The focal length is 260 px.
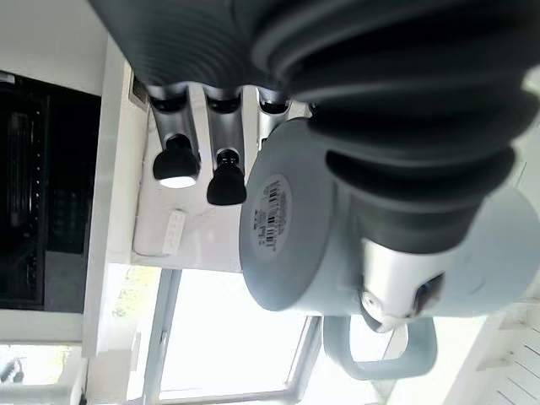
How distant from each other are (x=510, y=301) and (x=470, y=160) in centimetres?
9.8

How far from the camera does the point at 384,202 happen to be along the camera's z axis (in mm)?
63

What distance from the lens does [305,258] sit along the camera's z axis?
0.296ft

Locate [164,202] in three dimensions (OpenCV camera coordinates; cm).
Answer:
(-49.4, -6.5, 116.1)

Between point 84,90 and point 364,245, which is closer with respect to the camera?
point 364,245

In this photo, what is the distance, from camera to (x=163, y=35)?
68 millimetres

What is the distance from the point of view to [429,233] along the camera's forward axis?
67 millimetres

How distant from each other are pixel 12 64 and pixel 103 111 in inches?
7.33

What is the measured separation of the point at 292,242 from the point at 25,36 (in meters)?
0.729

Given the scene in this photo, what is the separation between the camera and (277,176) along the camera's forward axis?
0.362 feet

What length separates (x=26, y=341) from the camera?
26.59 inches

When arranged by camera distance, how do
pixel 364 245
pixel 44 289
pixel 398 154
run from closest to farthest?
pixel 398 154 < pixel 364 245 < pixel 44 289

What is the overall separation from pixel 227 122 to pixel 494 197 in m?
0.117

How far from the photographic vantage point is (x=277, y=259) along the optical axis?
0.341 feet

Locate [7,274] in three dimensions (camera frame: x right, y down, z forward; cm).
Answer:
(-64.6, 13.7, 61.8)

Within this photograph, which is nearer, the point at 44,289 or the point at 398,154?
the point at 398,154

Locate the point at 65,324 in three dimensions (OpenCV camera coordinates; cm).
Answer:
(-55.9, 28.4, 69.0)

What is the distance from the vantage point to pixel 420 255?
0.233ft

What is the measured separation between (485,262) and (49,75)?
753mm

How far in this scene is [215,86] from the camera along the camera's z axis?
0.092 m

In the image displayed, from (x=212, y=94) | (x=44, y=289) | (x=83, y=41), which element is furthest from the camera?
(x=44, y=289)

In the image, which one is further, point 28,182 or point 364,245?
point 28,182

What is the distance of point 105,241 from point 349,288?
0.698 meters
